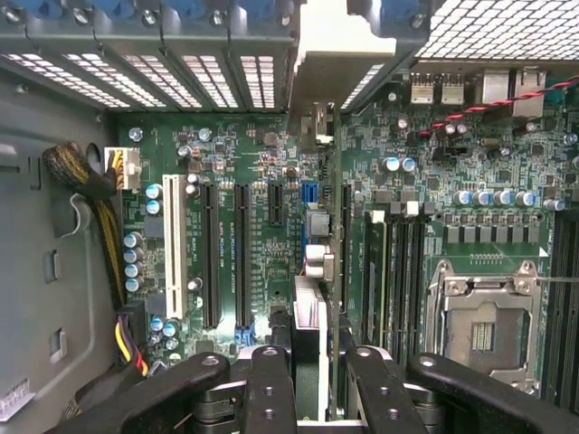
Give me the depth of the surface at (348,181). Use cm. No need to be exact. Return JSON.
Answer: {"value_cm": 22}
I need to know: is the motherboard near (435,243) nearer the camera than the surface at (254,56) is? Return JSON.
Answer: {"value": false}
Depth to the empty processor socket near (485,316), please. Use cm. No need to be exact. Return JSON.
Answer: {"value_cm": 23}
